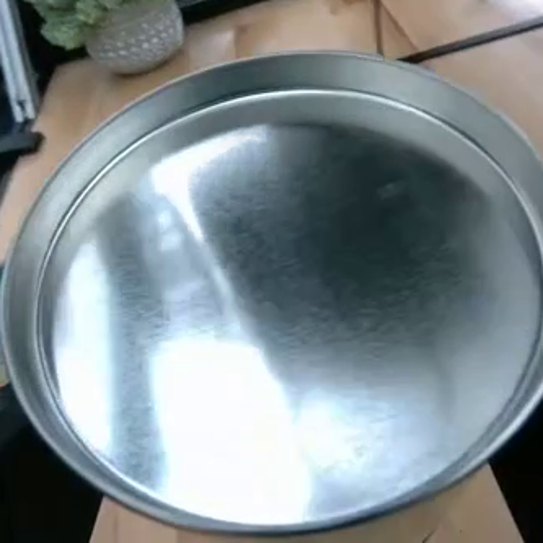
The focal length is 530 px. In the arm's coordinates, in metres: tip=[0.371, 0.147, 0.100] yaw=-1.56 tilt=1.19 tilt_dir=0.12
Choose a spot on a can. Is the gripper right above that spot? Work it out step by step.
Can: at (286, 284)
Where the gripper would land: (299, 343)
Error right in the image ≈ 0.002 m
Error up in the image ≈ 0.000 m
Image right, in the arm's axes = (cos(yaw), sin(yaw)) = (cos(-1.56), sin(-1.56)) = (0.011, -1.000)
Image up, in the arm's axes = (-sin(yaw), cos(yaw)) = (1.000, 0.011)
Move = error right × image right + error up × image up = 0.002 × (0.011, -1.000) + 0.000 × (1.000, 0.011) = (0.000, -0.002) m
Goal = tip + move = (0.371, 0.147) + (0.000, -0.002) = (0.371, 0.145) m
Distance to move = √(0.000² + (-0.002)²) = 0.002 m
Lined up (within 0.02 m)? 0.002 < 0.02, so yes
